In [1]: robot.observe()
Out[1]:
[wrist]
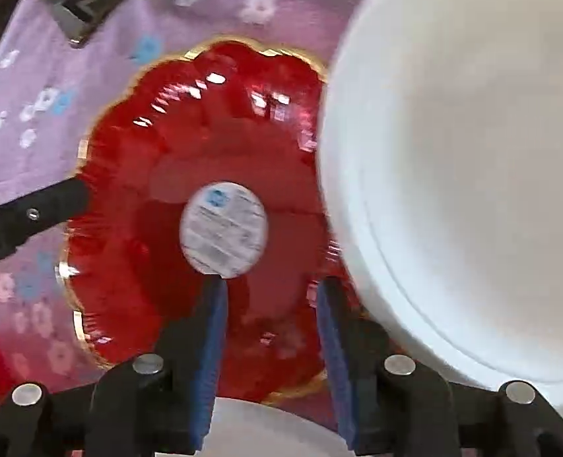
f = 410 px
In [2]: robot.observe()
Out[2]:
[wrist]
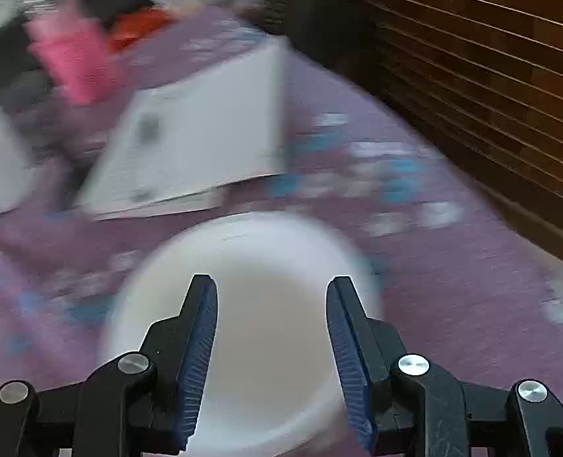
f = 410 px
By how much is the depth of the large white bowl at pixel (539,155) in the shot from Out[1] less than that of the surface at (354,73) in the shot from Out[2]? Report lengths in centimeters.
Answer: 91.2cm
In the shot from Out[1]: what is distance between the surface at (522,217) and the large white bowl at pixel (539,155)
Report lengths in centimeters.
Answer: 2.4cm
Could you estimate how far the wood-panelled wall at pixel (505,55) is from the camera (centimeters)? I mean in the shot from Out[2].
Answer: 64.1cm
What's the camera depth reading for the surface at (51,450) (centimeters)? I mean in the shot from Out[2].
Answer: 6.7cm
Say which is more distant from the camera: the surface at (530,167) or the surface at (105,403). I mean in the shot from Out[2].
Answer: the surface at (530,167)
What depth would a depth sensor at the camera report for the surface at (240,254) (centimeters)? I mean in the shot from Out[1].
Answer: 17.6cm
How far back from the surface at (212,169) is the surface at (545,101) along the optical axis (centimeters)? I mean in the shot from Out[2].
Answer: 32.4cm
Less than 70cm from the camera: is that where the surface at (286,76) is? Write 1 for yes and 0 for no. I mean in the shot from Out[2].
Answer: 1
